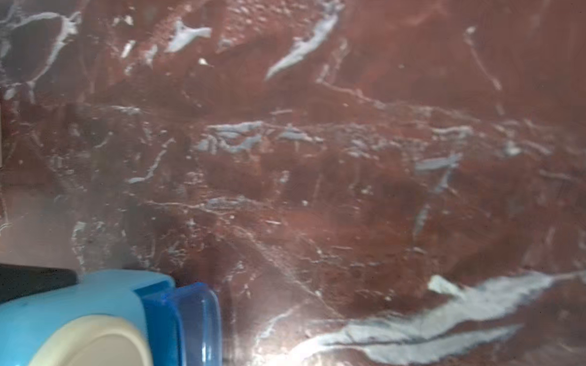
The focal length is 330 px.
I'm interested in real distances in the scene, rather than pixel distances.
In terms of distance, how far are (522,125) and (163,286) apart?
0.142 metres

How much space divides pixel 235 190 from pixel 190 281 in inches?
1.96

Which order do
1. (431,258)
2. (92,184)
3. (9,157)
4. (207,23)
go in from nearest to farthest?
(431,258) < (207,23) < (92,184) < (9,157)

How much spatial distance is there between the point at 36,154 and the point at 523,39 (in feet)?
0.831

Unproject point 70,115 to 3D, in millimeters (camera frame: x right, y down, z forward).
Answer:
(-139, -41, 185)

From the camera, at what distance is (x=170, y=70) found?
0.533ft

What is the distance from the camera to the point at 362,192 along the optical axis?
0.435 feet

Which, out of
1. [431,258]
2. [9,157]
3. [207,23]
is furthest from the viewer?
[9,157]

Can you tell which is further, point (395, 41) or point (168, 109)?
point (168, 109)

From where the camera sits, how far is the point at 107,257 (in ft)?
0.562

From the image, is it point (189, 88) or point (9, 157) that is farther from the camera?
point (9, 157)

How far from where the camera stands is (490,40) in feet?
0.408

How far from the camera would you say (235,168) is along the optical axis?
0.489ft

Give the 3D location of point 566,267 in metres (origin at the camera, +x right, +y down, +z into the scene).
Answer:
(0.079, 0.025, 0.115)

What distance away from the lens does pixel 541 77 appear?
120mm

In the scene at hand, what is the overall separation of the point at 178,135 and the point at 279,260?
0.253ft

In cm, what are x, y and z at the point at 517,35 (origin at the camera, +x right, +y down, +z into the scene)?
(6.6, -4.1, 12.2)

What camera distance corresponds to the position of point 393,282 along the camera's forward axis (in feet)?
0.418

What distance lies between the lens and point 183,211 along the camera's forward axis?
156 mm

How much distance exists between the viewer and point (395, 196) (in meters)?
0.129

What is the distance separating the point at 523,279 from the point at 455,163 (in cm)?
3.9

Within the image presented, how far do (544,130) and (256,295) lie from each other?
111 mm

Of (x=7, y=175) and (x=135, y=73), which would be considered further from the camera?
(x=7, y=175)
